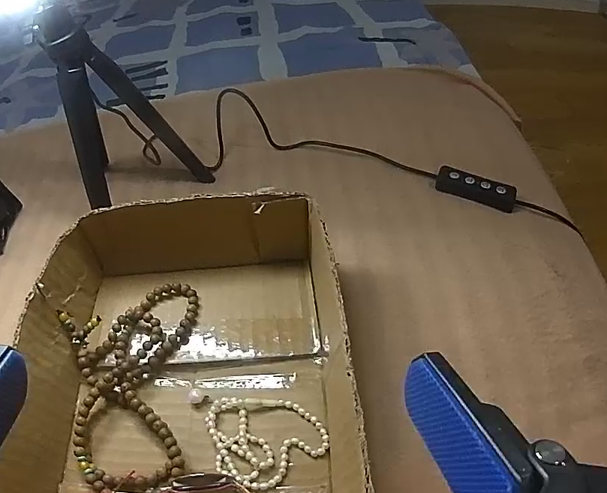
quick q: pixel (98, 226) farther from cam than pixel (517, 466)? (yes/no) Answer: Yes
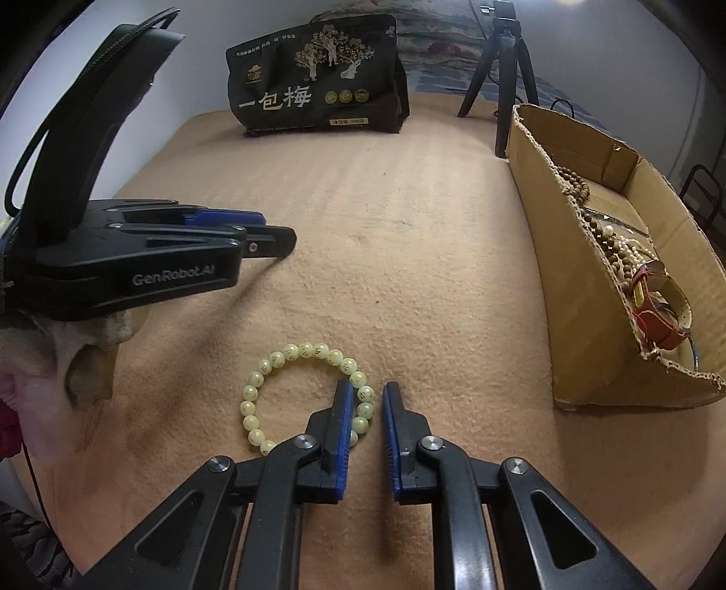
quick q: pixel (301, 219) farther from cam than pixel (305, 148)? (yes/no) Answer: No
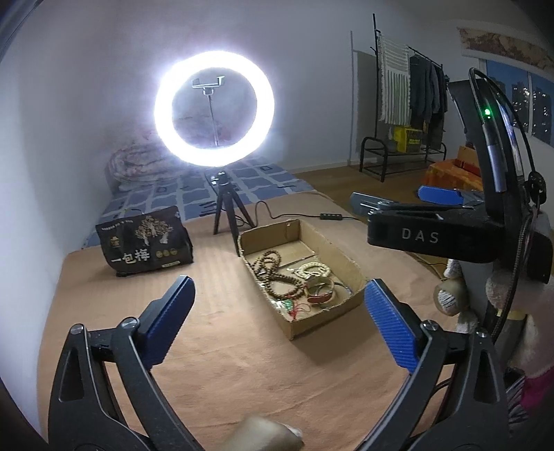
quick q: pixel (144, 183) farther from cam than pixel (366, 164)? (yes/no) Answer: No
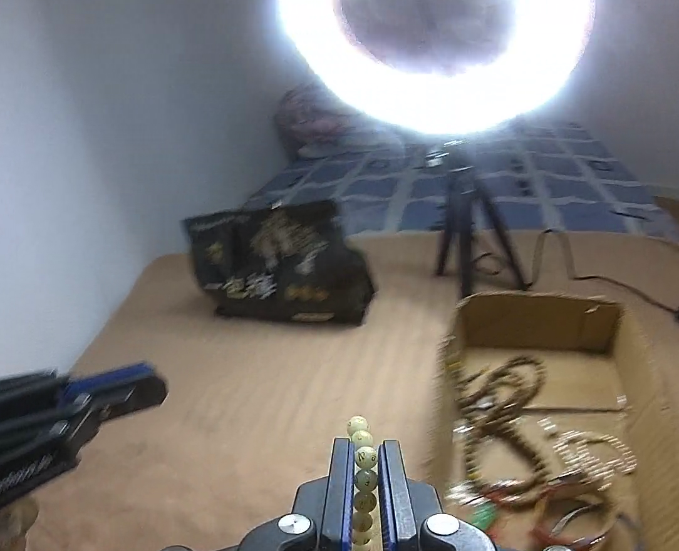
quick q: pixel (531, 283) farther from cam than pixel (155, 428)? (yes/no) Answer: Yes
